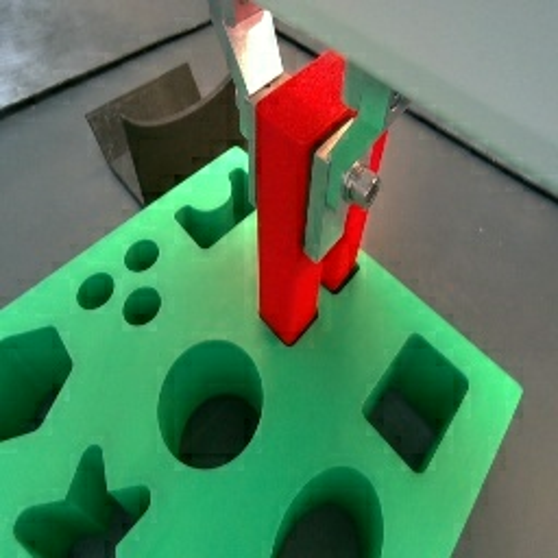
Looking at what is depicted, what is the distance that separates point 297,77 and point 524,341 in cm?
22.7

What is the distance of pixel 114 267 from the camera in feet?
0.70

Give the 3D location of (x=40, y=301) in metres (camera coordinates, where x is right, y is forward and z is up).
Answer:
(-0.138, 0.200, -0.009)

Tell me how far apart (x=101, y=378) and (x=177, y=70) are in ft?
0.94

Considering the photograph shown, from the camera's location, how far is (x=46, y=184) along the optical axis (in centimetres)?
33.2

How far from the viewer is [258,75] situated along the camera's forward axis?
12.8 centimetres

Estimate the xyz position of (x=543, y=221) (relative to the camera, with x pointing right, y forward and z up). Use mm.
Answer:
(246, 307, 41)

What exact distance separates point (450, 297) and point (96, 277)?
0.834 feet

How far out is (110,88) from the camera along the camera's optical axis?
0.42 meters

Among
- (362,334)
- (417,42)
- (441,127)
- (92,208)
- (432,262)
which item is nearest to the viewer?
(417,42)

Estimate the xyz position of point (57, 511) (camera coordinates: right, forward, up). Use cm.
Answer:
(-9.8, 15.4, -7.9)

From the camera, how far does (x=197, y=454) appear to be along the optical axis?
205 millimetres

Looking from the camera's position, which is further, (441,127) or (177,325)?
(441,127)

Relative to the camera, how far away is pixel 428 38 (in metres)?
0.07

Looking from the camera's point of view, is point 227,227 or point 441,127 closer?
point 227,227

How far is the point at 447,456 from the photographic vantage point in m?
0.16

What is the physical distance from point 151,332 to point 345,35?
0.507ft

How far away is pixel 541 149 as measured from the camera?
62 mm

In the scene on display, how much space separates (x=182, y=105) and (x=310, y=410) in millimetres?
302

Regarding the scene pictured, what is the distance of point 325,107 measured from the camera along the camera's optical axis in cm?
12.3

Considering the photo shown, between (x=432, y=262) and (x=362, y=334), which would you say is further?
(x=432, y=262)

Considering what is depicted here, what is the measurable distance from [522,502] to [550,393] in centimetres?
6.7

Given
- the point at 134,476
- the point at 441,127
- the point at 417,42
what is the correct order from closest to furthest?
the point at 417,42 < the point at 134,476 < the point at 441,127
